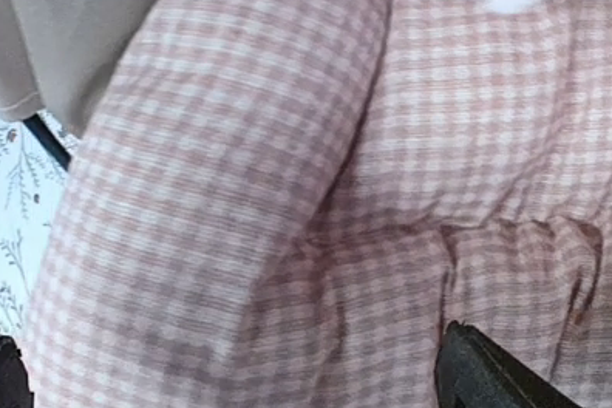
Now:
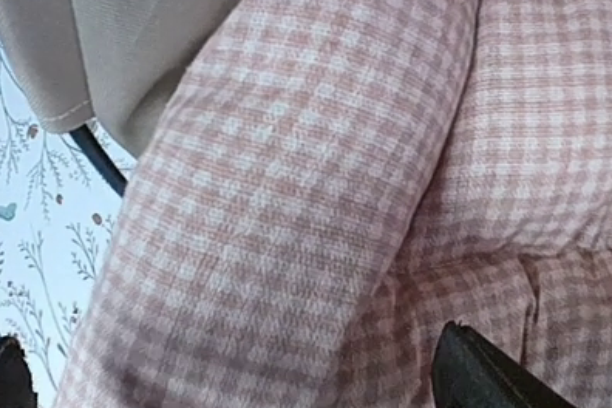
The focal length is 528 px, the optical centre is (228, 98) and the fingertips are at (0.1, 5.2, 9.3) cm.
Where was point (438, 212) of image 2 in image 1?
[352, 185]
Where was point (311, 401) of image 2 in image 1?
[226, 351]
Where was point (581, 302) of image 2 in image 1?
[499, 269]
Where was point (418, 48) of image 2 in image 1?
[319, 34]
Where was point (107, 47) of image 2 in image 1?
[47, 43]
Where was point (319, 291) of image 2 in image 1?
[228, 250]
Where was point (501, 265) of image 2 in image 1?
[419, 235]
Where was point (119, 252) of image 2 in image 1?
[61, 222]
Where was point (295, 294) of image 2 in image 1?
[207, 253]
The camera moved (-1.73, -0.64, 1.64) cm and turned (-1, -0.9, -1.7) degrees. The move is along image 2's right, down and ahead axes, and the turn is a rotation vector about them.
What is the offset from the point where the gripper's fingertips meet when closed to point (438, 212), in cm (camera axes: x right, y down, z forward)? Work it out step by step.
Same point in image 1: (352, 185)
Lens distortion: too large to triangulate
Estimated depth ~ 12.4 cm
Right of the camera ~ 5.3 cm
Down from the camera ~ 2.9 cm
Offset = (right, down, depth) - fingertips = (5.3, 2.9, 12.4) - (0.1, 5.2, 9.3) = (5.2, -2.3, 3.1) cm
Is that point where the fingertips would close? no
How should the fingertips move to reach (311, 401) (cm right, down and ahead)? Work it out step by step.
Same point in image 1: (226, 351)
Lens distortion: too large to triangulate
Estimated depth ~ 9.3 cm
Right of the camera ~ 1.7 cm
Down from the camera ~ 6.1 cm
Offset = (right, down, depth) - fingertips = (1.7, 6.1, 9.3) - (0.1, 5.2, 9.3) = (1.6, 0.9, 0.0) cm
Is that point where the fingertips would close? yes
